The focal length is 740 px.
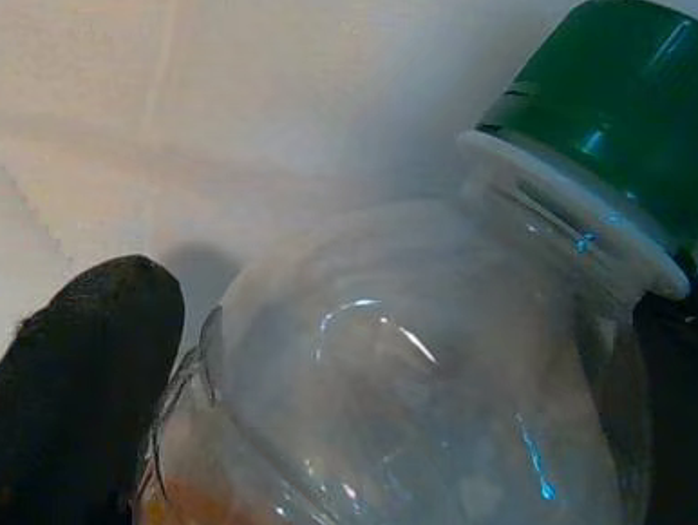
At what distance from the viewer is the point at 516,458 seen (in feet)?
0.27

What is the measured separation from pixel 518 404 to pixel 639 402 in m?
0.01

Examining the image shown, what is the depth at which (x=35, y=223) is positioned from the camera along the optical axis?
125 mm

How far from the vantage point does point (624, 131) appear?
0.252ft

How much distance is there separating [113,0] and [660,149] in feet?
0.30

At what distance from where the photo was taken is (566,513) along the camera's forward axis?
8.3 centimetres

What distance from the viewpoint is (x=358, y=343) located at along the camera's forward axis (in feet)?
0.28

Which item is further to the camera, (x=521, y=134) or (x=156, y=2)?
(x=156, y=2)

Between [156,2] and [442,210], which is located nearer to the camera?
[442,210]

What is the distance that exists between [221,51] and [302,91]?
0.01 meters

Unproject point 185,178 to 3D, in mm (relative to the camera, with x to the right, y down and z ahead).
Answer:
(-27, -14, 121)

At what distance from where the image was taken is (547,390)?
0.08m

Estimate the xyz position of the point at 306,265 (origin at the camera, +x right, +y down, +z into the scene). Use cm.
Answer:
(-0.5, 0.0, 9.4)

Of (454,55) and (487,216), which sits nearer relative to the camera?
(487,216)

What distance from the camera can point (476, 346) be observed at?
85 millimetres

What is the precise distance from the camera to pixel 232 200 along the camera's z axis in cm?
12.0
